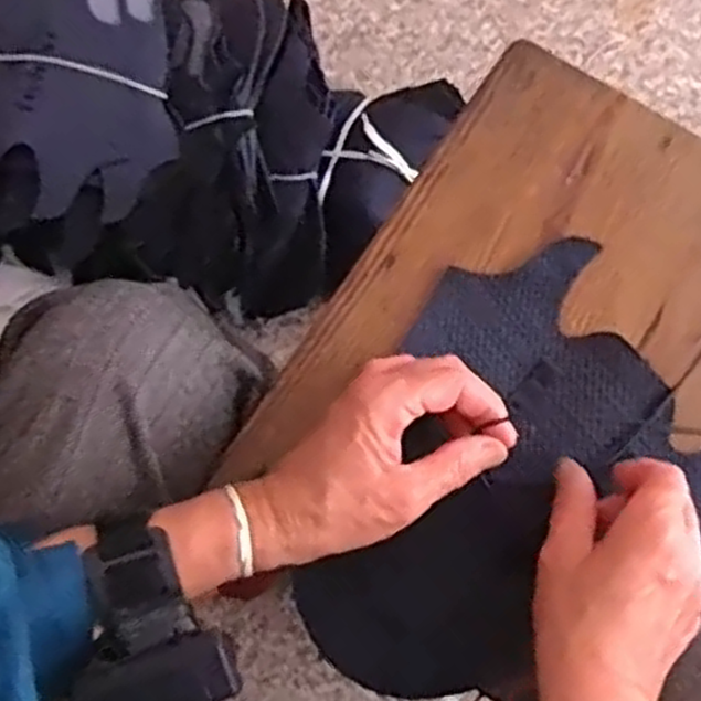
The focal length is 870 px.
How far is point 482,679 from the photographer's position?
1.369ft

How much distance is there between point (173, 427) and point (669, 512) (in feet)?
0.79

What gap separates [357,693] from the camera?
818 mm

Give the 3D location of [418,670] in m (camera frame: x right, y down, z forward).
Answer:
(0.035, 0.163, 0.430)

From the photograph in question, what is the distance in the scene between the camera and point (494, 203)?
0.50 m

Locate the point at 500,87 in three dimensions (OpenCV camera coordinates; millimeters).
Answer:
(90, -155, 521)

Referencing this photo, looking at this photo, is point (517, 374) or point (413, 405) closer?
point (413, 405)

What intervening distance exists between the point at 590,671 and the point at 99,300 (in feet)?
0.95

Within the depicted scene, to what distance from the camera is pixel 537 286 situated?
1.579 ft

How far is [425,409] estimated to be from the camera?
402 millimetres

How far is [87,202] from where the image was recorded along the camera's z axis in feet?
2.24

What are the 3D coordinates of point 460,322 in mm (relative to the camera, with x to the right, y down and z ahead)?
(61, -15, 475)

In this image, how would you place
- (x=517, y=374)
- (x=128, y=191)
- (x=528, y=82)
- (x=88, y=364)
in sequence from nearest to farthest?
(x=88, y=364) → (x=517, y=374) → (x=528, y=82) → (x=128, y=191)

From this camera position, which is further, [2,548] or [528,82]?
[528,82]

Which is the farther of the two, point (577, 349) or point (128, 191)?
point (128, 191)

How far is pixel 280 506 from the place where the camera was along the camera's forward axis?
391 millimetres

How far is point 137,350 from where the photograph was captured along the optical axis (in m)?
0.43

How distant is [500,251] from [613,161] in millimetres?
87

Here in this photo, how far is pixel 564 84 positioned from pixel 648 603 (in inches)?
12.26

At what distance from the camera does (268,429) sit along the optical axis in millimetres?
474

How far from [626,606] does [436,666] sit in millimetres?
117

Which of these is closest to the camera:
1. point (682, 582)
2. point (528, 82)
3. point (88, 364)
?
point (682, 582)

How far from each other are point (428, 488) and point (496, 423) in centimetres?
4.7
